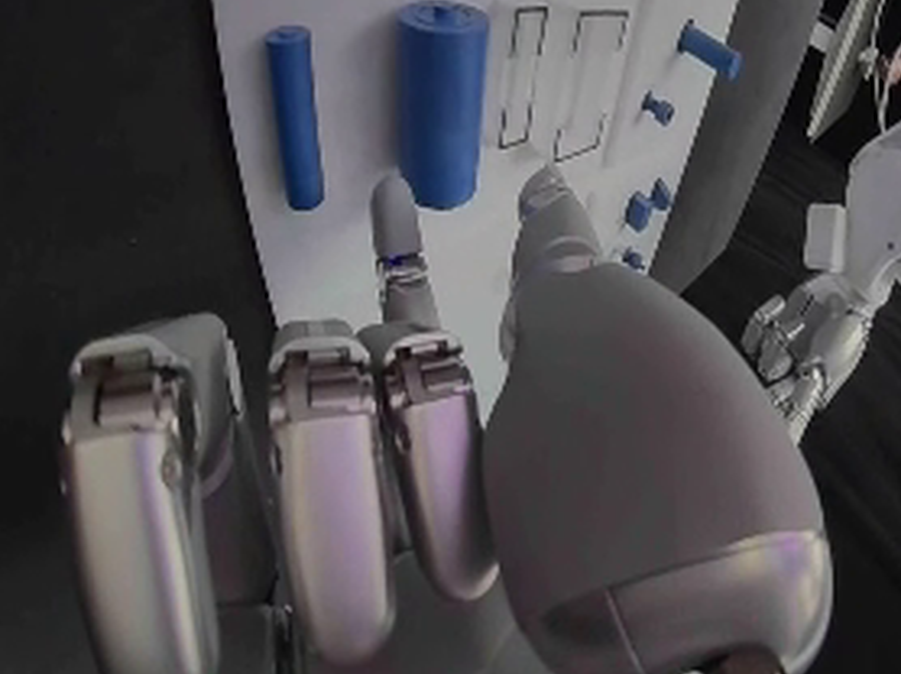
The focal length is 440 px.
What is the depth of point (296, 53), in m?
0.115
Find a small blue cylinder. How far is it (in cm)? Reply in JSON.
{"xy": [290, 59], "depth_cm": 11.5}
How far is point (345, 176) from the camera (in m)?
0.167
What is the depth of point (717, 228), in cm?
69.8
